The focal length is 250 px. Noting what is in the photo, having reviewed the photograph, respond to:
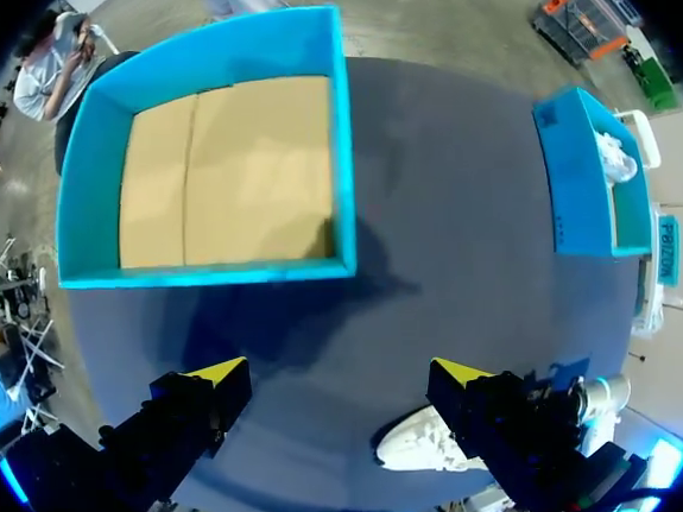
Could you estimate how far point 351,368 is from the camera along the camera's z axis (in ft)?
1.08

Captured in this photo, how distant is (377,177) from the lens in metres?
0.32

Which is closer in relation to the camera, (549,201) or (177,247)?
(177,247)

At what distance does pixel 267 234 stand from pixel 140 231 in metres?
0.22

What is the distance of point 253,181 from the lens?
308mm

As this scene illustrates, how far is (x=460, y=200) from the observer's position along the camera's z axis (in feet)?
1.09

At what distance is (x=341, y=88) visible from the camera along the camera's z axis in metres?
0.18

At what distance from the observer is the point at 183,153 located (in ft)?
0.97

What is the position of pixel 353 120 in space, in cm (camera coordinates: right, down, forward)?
(1.7, -19.0, 31.6)

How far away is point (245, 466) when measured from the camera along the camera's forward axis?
323mm

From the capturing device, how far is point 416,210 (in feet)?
1.07

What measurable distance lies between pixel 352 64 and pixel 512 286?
1.448 ft

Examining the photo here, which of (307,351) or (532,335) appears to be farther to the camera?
(532,335)

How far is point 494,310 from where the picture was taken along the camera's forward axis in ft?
1.12

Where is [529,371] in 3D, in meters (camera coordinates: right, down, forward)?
(0.375, 0.224, 0.357)

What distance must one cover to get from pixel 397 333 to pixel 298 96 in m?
0.36

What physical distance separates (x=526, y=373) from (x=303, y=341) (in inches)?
17.20

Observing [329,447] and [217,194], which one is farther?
[329,447]

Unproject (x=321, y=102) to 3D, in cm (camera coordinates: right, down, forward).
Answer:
(-2.8, -21.8, 30.8)

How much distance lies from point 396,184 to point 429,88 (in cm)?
18.9

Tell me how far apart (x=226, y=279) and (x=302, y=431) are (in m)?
0.30
